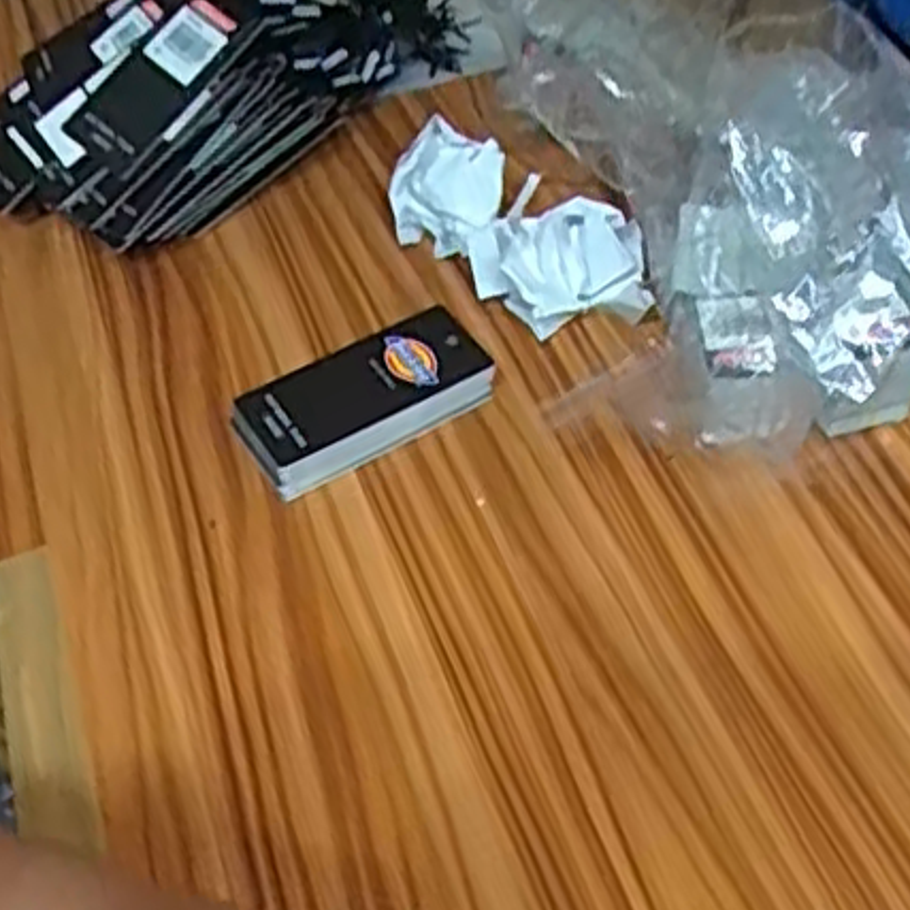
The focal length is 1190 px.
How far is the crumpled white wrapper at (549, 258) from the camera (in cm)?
55.9
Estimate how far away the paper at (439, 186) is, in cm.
58.9
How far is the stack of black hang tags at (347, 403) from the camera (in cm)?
53.1
